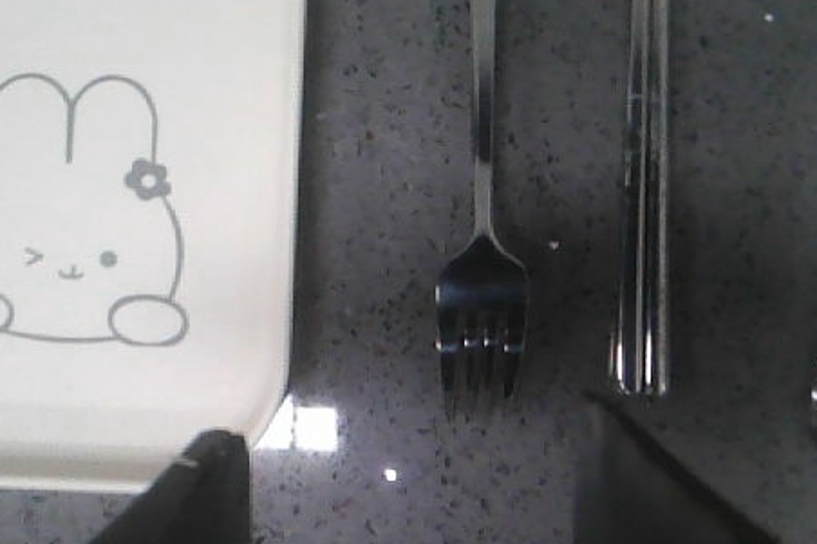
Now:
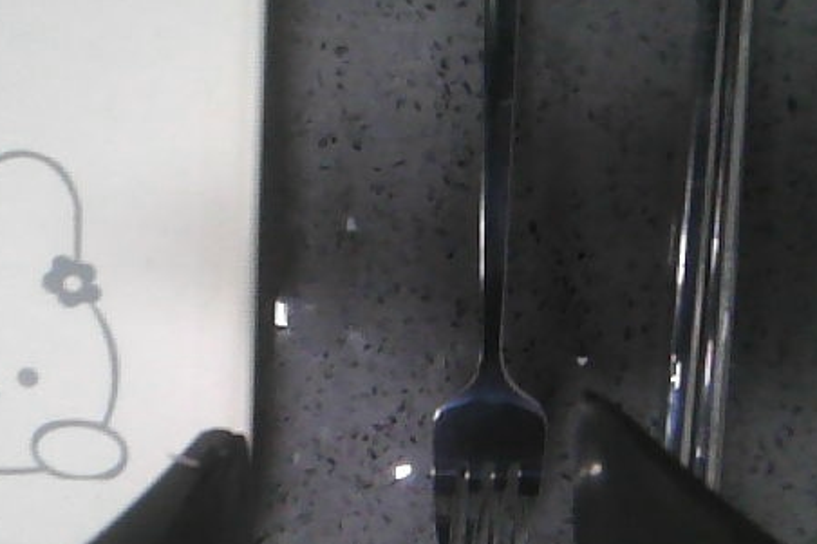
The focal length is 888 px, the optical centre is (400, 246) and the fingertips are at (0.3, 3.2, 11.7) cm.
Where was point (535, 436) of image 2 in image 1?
[519, 301]
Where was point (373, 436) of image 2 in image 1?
[387, 309]
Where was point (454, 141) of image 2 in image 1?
[449, 70]
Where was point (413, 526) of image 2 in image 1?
[421, 389]
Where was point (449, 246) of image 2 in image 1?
[446, 154]
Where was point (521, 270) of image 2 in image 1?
[503, 171]
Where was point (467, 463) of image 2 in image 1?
[465, 331]
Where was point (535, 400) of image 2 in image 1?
[518, 260]
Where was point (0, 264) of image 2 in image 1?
[91, 166]
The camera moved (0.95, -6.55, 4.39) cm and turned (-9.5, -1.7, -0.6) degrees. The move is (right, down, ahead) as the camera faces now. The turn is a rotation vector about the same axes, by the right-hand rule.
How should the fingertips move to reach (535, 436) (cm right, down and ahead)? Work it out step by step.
In image 1: (519, 301)
Lens distortion: small
With the camera's turn undone = (519, 301) rotated by (9.5, 1.7, 0.6) degrees = (547, 155)
Parallax in y = 155 - 436 = -281 px
Pixels from centre = 155 - 246 = -91 px
Depth = (focal length * move down - pixels from centre * move ahead) / parallax = (888 * (-6.55) - (-91) * 4.39) / (-281) = (-5816.4 - (-399.49)) / (-281) = -5416.91 / (-281) = 19.3 cm
Right of the camera = (x - centre x) * depth / focal length = (535 - 400) * 19.3 / 888 = 2.9 cm
Down from the camera = (y - centre y) * depth / focal length = (436 - 246) * 19.3 / 888 = 4.1 cm
Offset = (right, down, depth) - fingertips = (2.9, 4.1, 19.3) - (0.3, 3.2, 11.7) = (2.6, 0.9, 7.6) cm
Is that point where the fingertips would close? no
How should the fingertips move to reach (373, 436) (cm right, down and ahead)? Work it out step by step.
In image 1: (387, 309)
Lens distortion: small
With the camera's turn undone = (387, 309) rotated by (9.5, 1.7, 0.6) degrees = (414, 161)
Parallax in y = 161 - 436 = -275 px
Pixels from centre = 161 - 246 = -85 px
Depth = (focal length * move down - pixels from centre * move ahead) / parallax = (888 * (-6.55) - (-85) * 4.39) / (-275) = (-5816.4 - (-373.15)) / (-275) = -5443.25 / (-275) = 19.8 cm
Right of the camera = (x - centre x) * depth / focal length = (373 - 400) * 19.8 / 888 = -0.6 cm
Down from the camera = (y - centre y) * depth / focal length = (436 - 246) * 19.8 / 888 = 4.2 cm
Offset = (right, down, depth) - fingertips = (-0.6, 4.2, 19.8) - (0.3, 3.2, 11.7) = (-0.9, 1.0, 8.1) cm
Is that point where the fingertips would close? no
